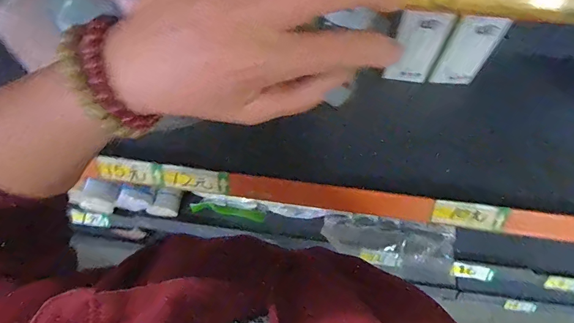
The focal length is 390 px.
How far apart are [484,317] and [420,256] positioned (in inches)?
26.05

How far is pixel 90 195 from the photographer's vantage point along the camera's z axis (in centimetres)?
91.6

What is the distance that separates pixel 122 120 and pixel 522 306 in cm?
139.7

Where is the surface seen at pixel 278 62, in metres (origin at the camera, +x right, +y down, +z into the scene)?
(-0.004, -0.045, 0.173)

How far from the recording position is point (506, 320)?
1.27m

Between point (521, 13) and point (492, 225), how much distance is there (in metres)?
0.39

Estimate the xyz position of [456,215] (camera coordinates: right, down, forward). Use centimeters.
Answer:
(22.5, 7.2, 51.4)

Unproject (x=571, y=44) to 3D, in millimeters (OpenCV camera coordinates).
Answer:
(429, -176, 583)

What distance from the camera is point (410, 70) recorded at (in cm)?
58.2

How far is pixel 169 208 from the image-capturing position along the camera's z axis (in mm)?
890

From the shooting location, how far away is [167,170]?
0.54 metres

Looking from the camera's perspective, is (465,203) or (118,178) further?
(118,178)

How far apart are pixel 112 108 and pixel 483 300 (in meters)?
1.39

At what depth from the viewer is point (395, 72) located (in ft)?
1.93

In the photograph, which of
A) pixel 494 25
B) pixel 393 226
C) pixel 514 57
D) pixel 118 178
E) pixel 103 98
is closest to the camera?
pixel 103 98

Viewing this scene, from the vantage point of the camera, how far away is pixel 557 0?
0.599 ft

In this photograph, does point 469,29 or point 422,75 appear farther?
point 422,75

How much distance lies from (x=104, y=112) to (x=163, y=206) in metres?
0.71

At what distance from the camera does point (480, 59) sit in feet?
1.80

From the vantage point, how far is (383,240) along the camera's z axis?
84.5cm

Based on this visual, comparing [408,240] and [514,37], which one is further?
[408,240]

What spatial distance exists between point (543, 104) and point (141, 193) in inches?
31.08

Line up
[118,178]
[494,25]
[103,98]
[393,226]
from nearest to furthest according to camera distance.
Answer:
[103,98] → [494,25] → [118,178] → [393,226]
